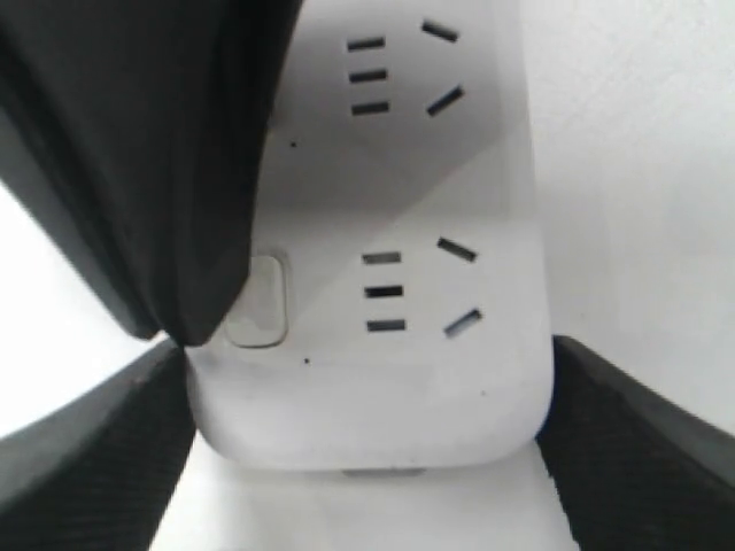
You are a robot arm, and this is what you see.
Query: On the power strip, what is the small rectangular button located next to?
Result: The button is next to the tip of a black gripper finger.
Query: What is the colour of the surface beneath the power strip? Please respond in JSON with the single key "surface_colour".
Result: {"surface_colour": "white"}
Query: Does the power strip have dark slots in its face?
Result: Yes, it does.
Query: Hey, which is nearer the camera, the point at <473, 276> or the point at <717, 35>?
Result: the point at <473, 276>
